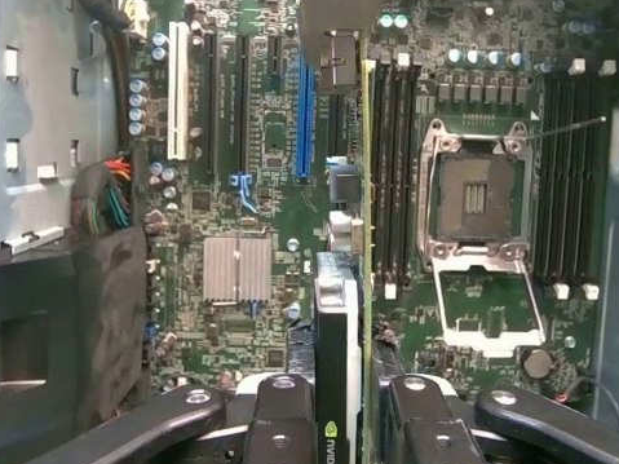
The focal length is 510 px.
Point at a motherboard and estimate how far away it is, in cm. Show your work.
Position in the image: (493, 82)
Endpoints: (149, 176), (605, 169)
Apparent span = √((605 − 149)² + (176 − 169)²) = 456 px
Real span ≈ 30.5 cm
Depth = focal length × real span ÷ apparent span = 510 × 30.5 ÷ 456 = 34.1 cm
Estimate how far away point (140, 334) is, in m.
0.312
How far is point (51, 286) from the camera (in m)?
0.213
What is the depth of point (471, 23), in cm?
33.4
